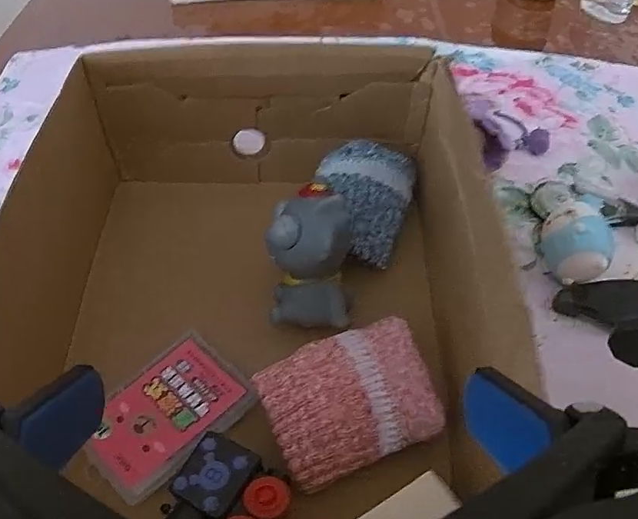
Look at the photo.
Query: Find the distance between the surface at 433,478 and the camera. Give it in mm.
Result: Around 225 mm
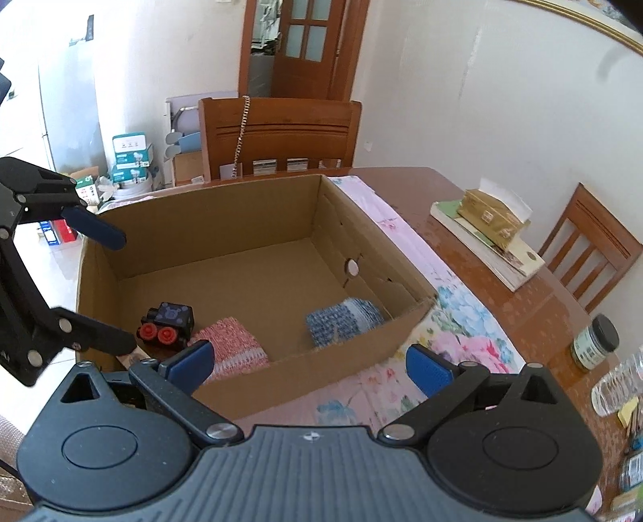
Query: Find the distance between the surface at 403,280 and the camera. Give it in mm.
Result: Around 284 mm
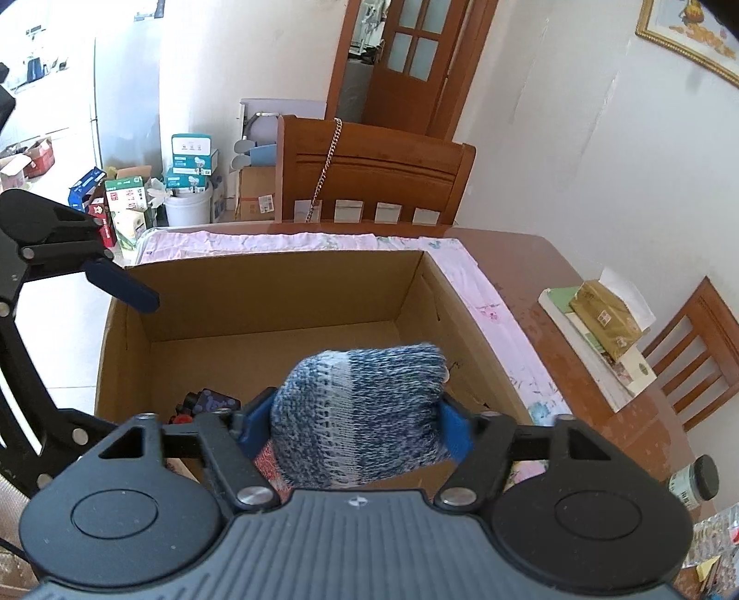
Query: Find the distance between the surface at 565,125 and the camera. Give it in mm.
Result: Around 1158 mm
